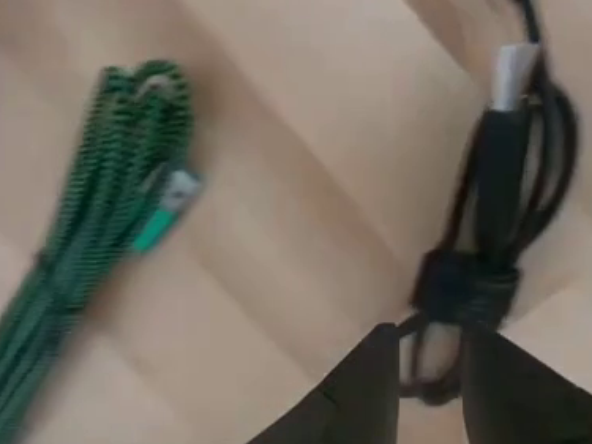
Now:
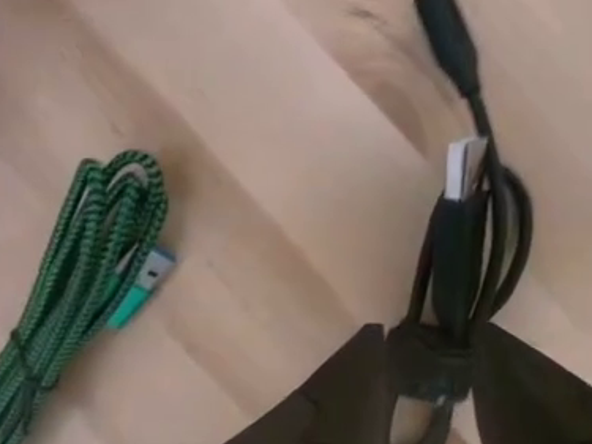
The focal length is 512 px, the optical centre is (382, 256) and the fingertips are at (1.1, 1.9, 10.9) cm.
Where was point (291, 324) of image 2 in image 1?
[320, 252]
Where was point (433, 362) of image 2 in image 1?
[470, 288]
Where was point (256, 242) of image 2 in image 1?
[286, 165]
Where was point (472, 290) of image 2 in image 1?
[514, 212]
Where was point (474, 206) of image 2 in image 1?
[519, 119]
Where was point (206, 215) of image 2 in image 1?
[234, 134]
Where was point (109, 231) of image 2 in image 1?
[134, 146]
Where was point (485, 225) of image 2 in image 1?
[530, 142]
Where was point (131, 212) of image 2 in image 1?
[157, 126]
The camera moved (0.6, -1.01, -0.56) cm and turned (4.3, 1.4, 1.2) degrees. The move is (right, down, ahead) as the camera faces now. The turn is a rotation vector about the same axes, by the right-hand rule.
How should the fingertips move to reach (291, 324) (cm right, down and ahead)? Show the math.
Match in image 1: (320, 252)
Lens distortion: small
With the camera's turn undone = (320, 252) rotated by (-4.3, -1.4, -1.2) degrees = (307, 292)
Shift in y = 292 − 324 = -32 px
Pixels from centre = 292 − 256 = 36 px
Depth = (focal length × move down − pixels from centre × move ahead) ÷ shift = (512 × (-1.01) − 36 × (-0.56)) ÷ (-32) = (-517.12 − (-20.16)) ÷ (-32) = -496.96 ÷ (-32) = 15.5 cm
Right of the camera = (x − centre x) × depth ÷ focal length = (291 − 382) × 15.5 ÷ 512 = -2.8 cm
Down from the camera = (y − centre y) × depth ÷ focal length = (324 − 256) × 15.5 ÷ 512 = 2.1 cm
From the fingertips = (right, down, depth) − fingertips = (-2.8, 2.1, 15.5) − (1.1, 1.9, 10.9) = (-3.9, 0.2, 4.6) cm
Would the fingertips close on that exact spot? no
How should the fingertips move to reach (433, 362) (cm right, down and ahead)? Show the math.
Match in image 1: (470, 288)
Lens distortion: small
With the camera's turn undone = (470, 288) rotated by (-4.3, -1.4, -1.2) degrees = (459, 325)
Shift in y = 325 − 362 = -37 px
Pixels from centre = 325 − 256 = 69 px
Depth = (focal length × move down − pixels from centre × move ahead) ÷ shift = (512 × (-1.01) − 69 × (-0.56)) ÷ (-37) = (-517.12 − (-38.64)) ÷ (-37) = -478.48 ÷ (-37) = 12.9 cm
Right of the camera = (x − centre x) × depth ÷ focal length = (433 − 382) × 12.9 ÷ 512 = 1.3 cm
Down from the camera = (y − centre y) × depth ÷ focal length = (362 − 256) × 12.9 ÷ 512 = 2.7 cm
From the fingertips = (right, down, depth) − fingertips = (1.3, 2.7, 12.9) − (1.1, 1.9, 10.9) = (0.2, 0.8, 2.0) cm
Would the fingertips close on that exact spot? no
